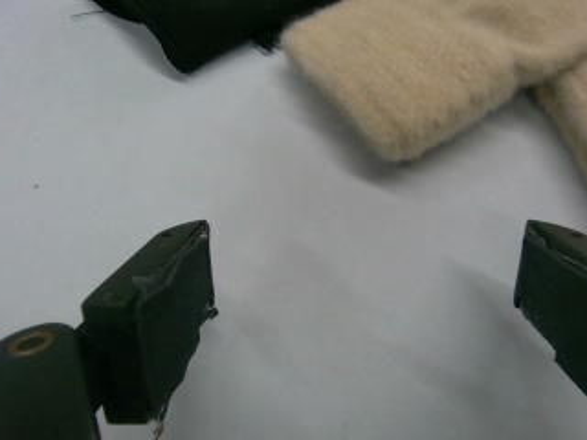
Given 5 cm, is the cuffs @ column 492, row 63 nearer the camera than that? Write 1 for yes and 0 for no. 0
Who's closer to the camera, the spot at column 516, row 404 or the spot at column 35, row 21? spot at column 516, row 404
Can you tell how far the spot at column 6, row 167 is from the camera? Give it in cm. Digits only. 15.1
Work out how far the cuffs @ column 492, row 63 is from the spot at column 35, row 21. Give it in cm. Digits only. 19.9
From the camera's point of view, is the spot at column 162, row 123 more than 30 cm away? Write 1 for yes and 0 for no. 0
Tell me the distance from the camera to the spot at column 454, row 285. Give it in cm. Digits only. 11.0
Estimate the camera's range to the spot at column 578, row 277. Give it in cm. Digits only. 6.6
